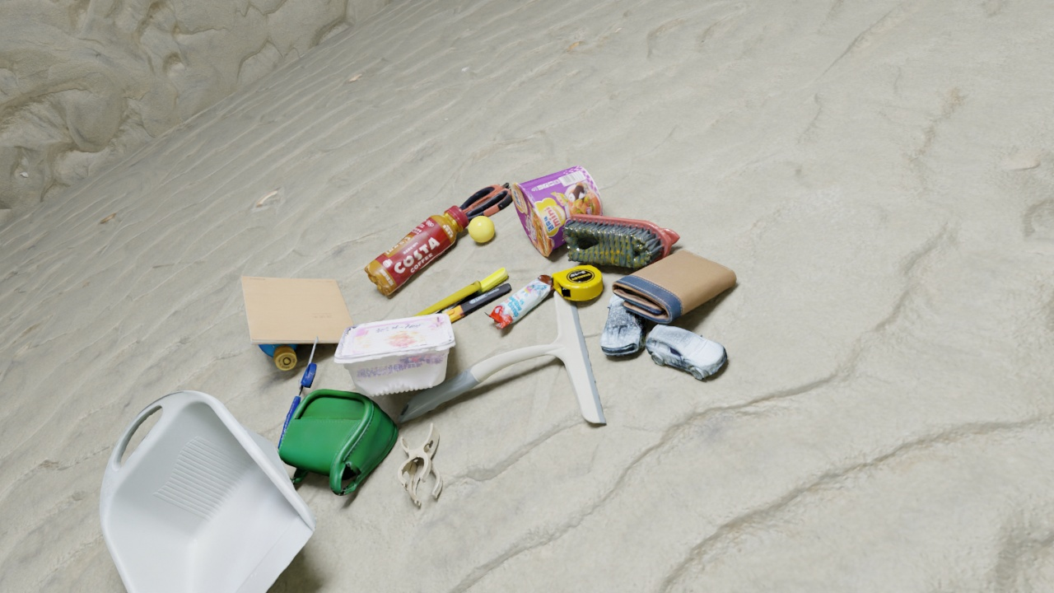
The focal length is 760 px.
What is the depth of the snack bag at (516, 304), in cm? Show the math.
Edge pixels: (494, 322), (552, 281)
Real size parallel to the image plane: about 9.2 cm
Size in pixels = sqrt((552 - 494)^2 + (322 - 281)^2) = 71 px
Depth = focal length * real size / size in pixels = 760 * 9.2 / 71 = 98.5 cm
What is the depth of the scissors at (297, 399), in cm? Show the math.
Edge pixels: (318, 340), (278, 447)
Real size parallel to the image plane: about 15.1 cm
Size in pixels = sqrt((318 - 278)^2 + (447 - 340)^2) = 114 px
Depth = focal length * real size / size in pixels = 760 * 15.1 / 114 = 100.7 cm
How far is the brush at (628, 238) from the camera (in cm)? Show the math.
Edge pixels: (562, 231), (676, 242)
Real size parallel to the image plane: about 14.5 cm
Size in pixels = sqrt((676 - 562)^2 + (242 - 231)^2) = 115 px
Depth = focal length * real size / size in pixels = 760 * 14.5 / 115 = 95.8 cm
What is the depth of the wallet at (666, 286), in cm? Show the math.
Edge pixels: (628, 310), (720, 264)
Real size parallel to the image plane: about 11.6 cm
Size in pixels = sqrt((720 - 628)^2 + (310 - 264)^2) = 103 px
Depth = focal length * real size / size in pixels = 760 * 11.6 / 103 = 85.6 cm
